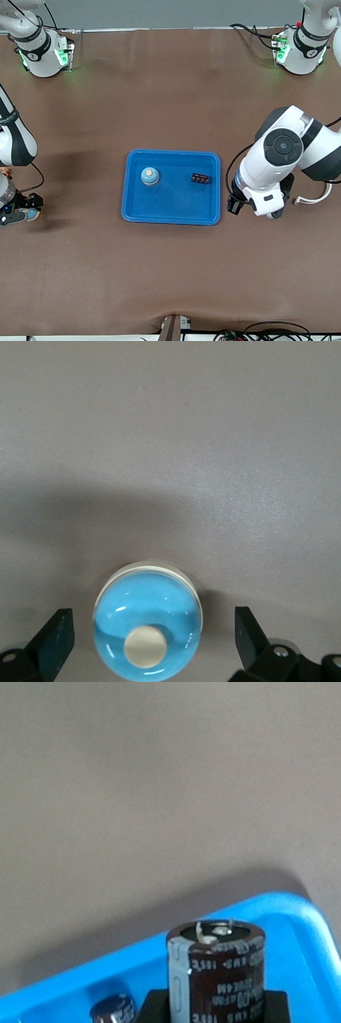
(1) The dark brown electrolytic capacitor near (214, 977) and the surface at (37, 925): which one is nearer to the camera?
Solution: The dark brown electrolytic capacitor near (214, 977).
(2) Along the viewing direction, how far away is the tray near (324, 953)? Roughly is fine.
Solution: Approximately 31cm.
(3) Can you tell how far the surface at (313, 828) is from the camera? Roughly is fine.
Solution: Approximately 32cm.
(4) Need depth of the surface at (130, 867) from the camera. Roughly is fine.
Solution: Approximately 34cm.
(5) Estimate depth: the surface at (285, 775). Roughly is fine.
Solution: Approximately 31cm.
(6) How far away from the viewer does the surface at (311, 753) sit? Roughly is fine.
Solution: Approximately 31cm.
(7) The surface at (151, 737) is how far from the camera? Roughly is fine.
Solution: Approximately 32cm.
